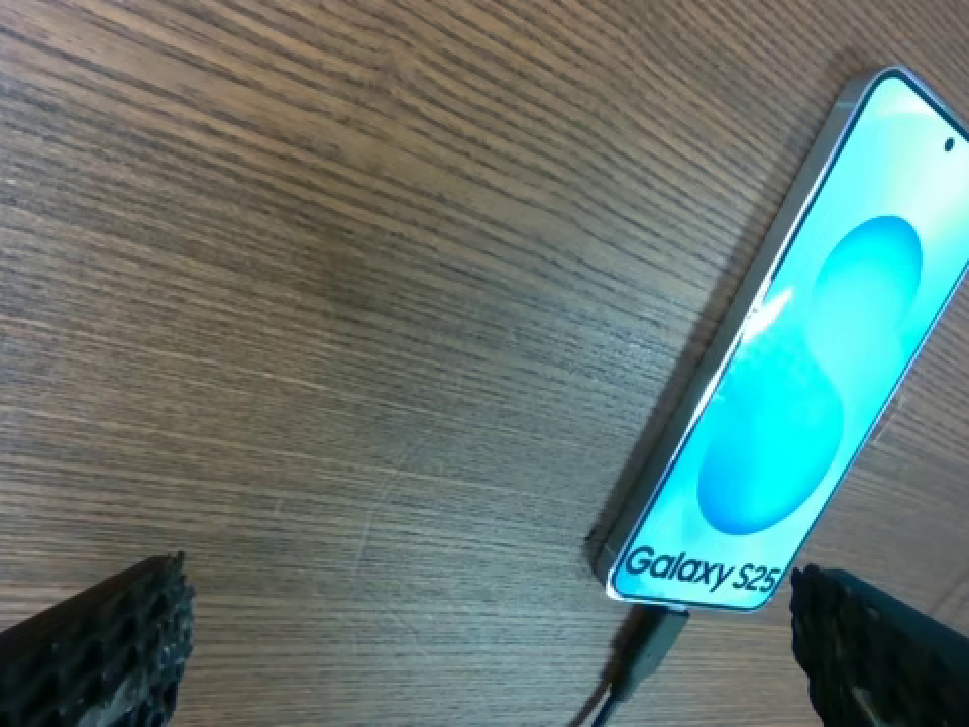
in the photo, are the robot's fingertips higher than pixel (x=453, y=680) yes
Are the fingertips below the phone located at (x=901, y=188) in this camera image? yes
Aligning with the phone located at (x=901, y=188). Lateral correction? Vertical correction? right: 98 mm / up: 41 mm
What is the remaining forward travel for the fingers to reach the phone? 93 mm
